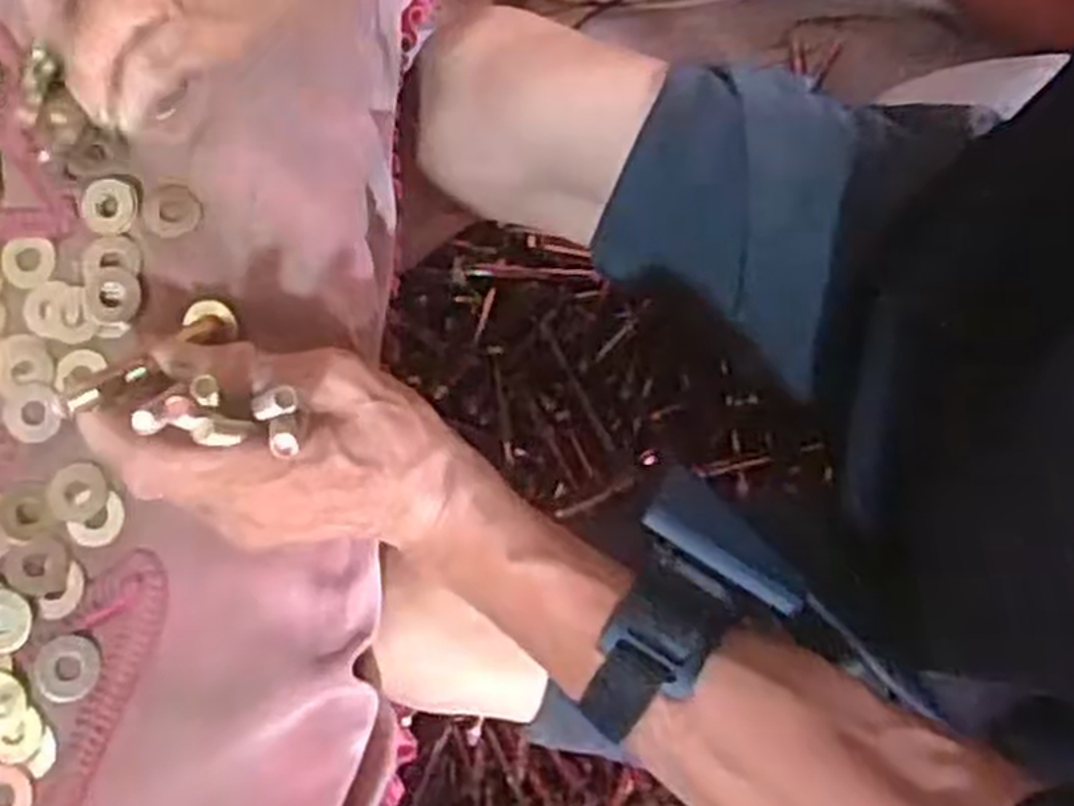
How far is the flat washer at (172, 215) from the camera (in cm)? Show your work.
Edges: (141, 211), (203, 211)
Real span ≈ 2.7 cm
Apparent span = 203 − 141 = 62 px
Focal length ≈ 1060 px
Depth = focal length × real span / apparent span = 1060 × 2.7 / 62 = 46.2 cm
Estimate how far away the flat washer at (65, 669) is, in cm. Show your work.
Edges: (28, 669), (101, 669)
Real span ≈ 2.9 cm
Apparent span = 101 − 28 = 73 px
Depth = focal length × real span / apparent span = 1060 × 2.9 / 73 = 42.1 cm
